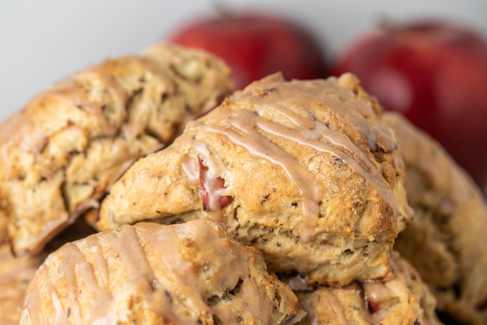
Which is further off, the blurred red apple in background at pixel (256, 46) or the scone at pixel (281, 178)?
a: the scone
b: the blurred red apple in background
b
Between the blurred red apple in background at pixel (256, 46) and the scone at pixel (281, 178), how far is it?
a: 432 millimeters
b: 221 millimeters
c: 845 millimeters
b
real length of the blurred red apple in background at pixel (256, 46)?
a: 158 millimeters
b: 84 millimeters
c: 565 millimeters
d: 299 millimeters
b
